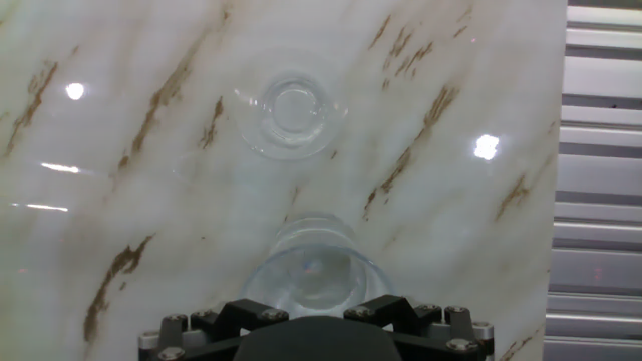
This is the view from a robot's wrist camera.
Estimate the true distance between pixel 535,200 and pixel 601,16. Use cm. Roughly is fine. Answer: 16
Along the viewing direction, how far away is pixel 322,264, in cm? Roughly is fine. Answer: 36
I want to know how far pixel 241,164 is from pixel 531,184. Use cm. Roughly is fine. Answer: 24
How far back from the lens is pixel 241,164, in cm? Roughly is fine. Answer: 37
